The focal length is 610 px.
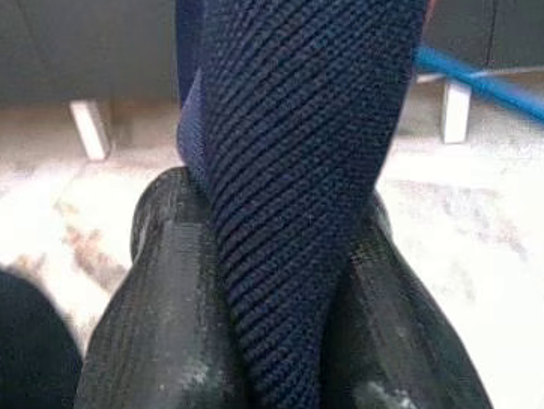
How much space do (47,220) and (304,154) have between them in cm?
119.6

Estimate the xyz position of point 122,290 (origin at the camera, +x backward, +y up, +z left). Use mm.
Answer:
(-68, -10, 17)

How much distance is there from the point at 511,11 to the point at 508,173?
327 mm

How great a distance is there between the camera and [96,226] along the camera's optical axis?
1137 mm

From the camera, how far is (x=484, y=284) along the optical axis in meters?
0.978

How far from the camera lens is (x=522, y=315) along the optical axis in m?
0.937

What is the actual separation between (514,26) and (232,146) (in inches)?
38.65

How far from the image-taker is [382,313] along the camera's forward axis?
6.3 centimetres

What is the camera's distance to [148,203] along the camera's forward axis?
84mm

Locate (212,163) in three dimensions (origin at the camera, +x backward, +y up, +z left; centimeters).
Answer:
(-6.0, 0.4, 0.6)

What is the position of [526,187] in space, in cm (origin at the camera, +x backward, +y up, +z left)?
(-110.5, 3.3, -44.3)

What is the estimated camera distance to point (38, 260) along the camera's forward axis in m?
1.094

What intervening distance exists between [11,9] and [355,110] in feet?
3.340

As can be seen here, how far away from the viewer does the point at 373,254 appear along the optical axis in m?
0.070

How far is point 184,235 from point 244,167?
1.5 centimetres

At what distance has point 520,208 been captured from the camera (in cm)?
107.5

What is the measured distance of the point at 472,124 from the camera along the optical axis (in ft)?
4.055
